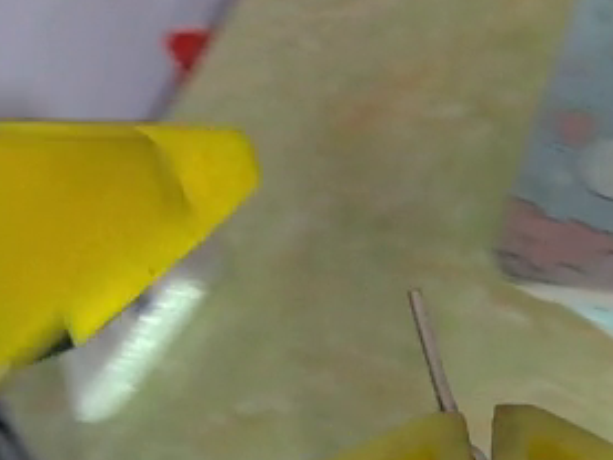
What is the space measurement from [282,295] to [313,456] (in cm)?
9.4

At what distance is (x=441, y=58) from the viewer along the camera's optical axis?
43.9cm

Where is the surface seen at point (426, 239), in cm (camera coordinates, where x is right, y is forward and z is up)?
(5.4, 38.9, -0.4)

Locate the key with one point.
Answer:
(432, 357)

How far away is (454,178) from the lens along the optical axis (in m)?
0.392

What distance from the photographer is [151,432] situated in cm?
48.9

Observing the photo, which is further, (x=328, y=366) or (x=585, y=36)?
(x=328, y=366)

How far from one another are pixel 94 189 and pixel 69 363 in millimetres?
485

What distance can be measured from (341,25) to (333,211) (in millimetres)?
142

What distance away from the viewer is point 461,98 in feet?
1.354

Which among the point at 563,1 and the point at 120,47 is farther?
the point at 120,47

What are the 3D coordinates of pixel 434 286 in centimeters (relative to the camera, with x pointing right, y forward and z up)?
(5.5, 37.3, -2.4)

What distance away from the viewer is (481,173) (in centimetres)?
37.9

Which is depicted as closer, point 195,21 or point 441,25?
point 441,25

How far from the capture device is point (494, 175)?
0.372m

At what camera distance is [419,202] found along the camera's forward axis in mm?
404

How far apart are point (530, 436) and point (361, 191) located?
35.9cm

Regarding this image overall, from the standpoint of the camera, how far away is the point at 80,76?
27.75 inches
